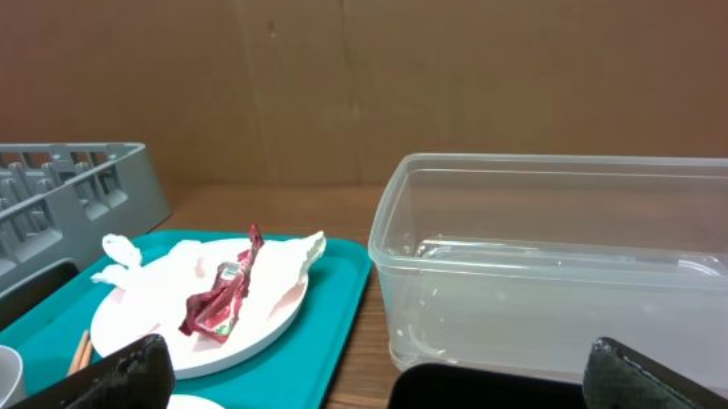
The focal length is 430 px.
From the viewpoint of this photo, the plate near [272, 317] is 37.9 cm away.
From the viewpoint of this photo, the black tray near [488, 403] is 26.9 cm away.
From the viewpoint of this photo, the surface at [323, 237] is 42.6 cm away.
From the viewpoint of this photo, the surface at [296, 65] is 59.0 cm away.
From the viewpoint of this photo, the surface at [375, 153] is 62.6 cm away.
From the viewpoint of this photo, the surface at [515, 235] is 44.1 cm away.
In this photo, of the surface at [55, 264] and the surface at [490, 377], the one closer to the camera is the surface at [490, 377].
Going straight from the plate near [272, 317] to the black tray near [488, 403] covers 19.4 cm.
